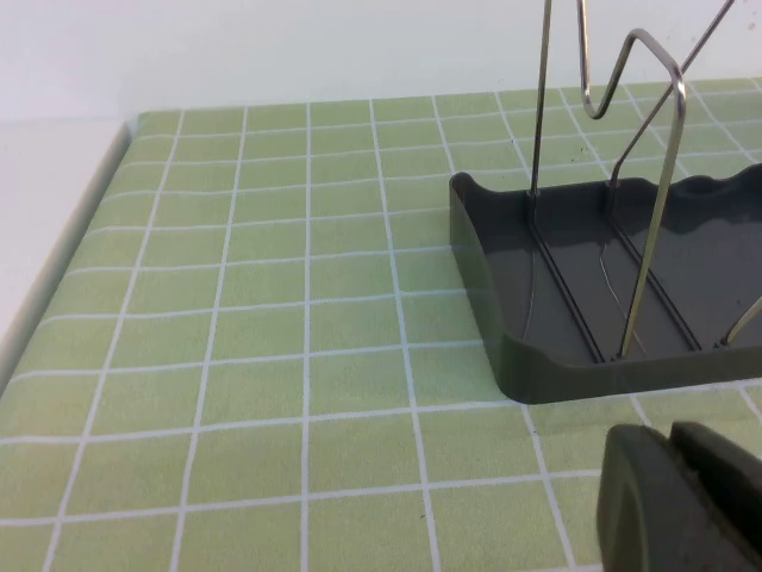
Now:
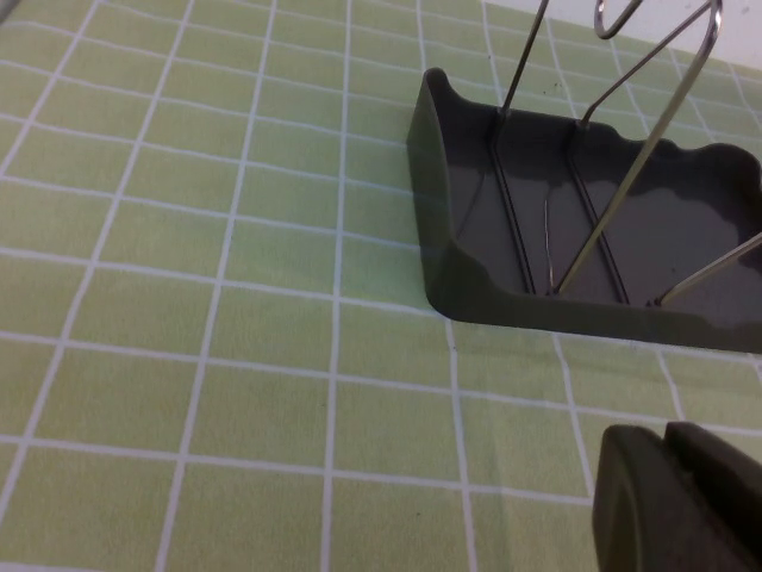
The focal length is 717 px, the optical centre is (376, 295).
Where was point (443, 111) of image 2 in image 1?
[474, 210]
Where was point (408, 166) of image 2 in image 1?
[456, 265]
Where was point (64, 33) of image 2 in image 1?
[138, 229]
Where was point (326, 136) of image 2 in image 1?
[376, 258]
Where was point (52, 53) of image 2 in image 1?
[130, 249]
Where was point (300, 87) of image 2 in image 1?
[344, 219]
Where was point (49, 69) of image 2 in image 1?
[130, 265]
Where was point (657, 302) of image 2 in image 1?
[724, 341]
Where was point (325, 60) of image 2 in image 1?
[362, 188]
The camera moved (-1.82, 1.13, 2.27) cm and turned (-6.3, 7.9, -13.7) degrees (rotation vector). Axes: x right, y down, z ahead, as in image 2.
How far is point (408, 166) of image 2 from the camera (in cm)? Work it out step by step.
Same point in image 1: (456, 265)
Lens distortion: small
Corrected for the turn = (456, 265) rotated by (6.3, -7.9, 13.7) degrees = (372, 195)
Shift in x = 372 - 408 = -36 px
Pixels from centre = 372 - 376 = -4 px
Depth = (focal length × move right - pixels from centre × move ahead) / shift = (717 × (-1.82) - (-4) × 2.27) / (-36) = (-1304.94 - (-9.08)) / (-36) = -1295.86 / (-36) = 36.0 cm
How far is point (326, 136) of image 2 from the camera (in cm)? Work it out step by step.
Same point in image 1: (376, 258)
Lens distortion: small
Corrected for the turn = (376, 258) rotated by (6.3, -7.9, 13.7) degrees = (295, 167)
Shift in x = 295 - 326 = -31 px
Pixels from centre = 295 - 376 = -81 px
Depth = (focal length × move right - pixels from centre × move ahead) / shift = (717 × (-1.82) - (-81) × 2.27) / (-31) = (-1304.94 - (-183.87)) / (-31) = -1121.07 / (-31) = 36.2 cm
